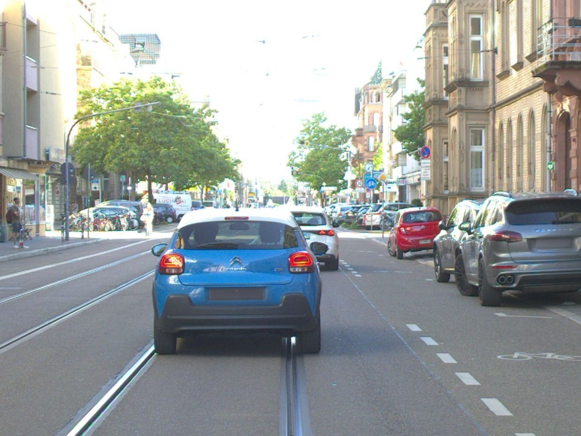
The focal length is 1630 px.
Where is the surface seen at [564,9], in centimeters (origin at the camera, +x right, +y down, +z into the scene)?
(694, -525, 4137)

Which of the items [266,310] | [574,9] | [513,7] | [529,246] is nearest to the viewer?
[266,310]

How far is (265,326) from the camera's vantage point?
51.2ft

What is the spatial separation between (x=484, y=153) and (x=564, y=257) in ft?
101

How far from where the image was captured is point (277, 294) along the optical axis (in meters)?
15.6

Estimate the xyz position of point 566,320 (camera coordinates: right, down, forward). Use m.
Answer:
(3.64, 1.35, 21.50)

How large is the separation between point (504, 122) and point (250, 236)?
3875cm

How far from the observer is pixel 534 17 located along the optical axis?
47815mm

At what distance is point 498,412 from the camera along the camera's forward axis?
39.6ft

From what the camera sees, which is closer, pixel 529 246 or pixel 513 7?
pixel 529 246

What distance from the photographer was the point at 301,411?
1225 cm

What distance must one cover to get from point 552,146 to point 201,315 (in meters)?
29.7

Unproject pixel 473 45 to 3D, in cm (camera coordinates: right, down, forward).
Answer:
(606, -567, 5390)

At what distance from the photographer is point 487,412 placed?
39.5 feet

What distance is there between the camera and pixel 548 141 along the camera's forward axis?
45.6m

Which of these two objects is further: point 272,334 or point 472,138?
point 472,138

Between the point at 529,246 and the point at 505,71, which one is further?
the point at 505,71

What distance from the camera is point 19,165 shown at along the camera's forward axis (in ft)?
209

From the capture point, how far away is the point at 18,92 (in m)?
63.9

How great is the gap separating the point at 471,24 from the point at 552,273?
3193cm

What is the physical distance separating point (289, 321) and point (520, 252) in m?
8.82

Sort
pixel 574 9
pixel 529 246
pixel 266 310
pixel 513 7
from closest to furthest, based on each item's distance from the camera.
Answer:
pixel 266 310
pixel 529 246
pixel 574 9
pixel 513 7

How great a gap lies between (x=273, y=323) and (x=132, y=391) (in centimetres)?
243
